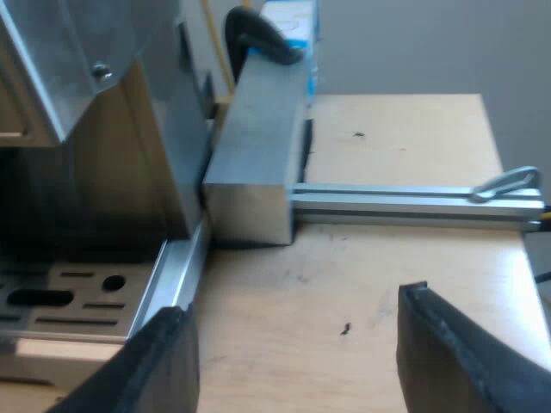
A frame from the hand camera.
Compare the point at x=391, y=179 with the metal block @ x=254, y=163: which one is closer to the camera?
the metal block @ x=254, y=163
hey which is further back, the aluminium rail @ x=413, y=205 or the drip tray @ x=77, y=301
the aluminium rail
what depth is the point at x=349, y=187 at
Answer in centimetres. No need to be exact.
54 centimetres
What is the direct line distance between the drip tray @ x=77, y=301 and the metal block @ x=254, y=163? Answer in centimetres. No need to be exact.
20 centimetres
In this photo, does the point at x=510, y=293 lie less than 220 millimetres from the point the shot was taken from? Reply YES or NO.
NO
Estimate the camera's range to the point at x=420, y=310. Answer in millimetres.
109 millimetres
